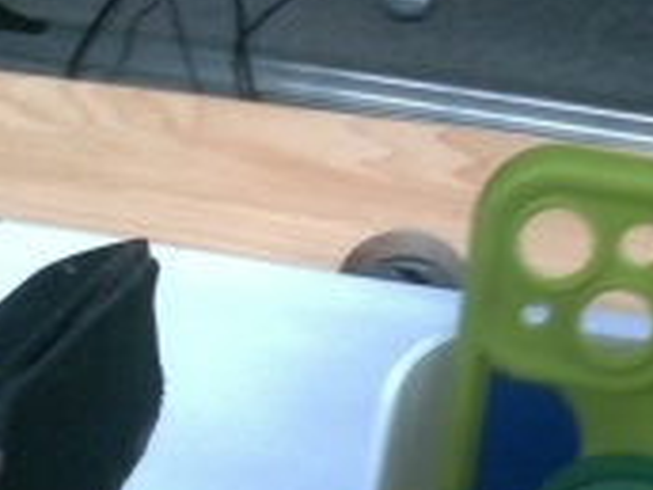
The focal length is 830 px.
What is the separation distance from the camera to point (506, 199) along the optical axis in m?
0.139

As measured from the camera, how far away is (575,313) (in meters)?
0.143

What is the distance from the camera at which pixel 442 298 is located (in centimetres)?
28.5

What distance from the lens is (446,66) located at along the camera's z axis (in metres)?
1.302

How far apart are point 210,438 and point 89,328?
0.616 feet

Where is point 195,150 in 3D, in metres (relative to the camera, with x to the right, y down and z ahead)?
(-0.055, -0.041, 0.364)

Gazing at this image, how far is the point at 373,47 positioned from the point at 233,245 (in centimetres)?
106.7

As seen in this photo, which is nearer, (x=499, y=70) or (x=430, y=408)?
(x=430, y=408)

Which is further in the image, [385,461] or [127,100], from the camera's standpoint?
[127,100]

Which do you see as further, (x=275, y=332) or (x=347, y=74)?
(x=347, y=74)

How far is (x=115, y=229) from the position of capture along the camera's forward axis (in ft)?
1.113

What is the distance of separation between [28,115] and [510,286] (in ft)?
0.985

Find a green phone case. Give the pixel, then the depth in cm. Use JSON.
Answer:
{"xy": [628, 415], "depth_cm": 14.8}

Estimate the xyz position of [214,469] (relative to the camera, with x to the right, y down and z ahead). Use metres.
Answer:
(-0.033, 0.067, 0.253)

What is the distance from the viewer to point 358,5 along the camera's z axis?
1.409 m

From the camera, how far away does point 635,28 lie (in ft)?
4.328

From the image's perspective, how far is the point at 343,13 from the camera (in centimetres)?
139.8

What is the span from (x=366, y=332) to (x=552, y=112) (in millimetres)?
1020
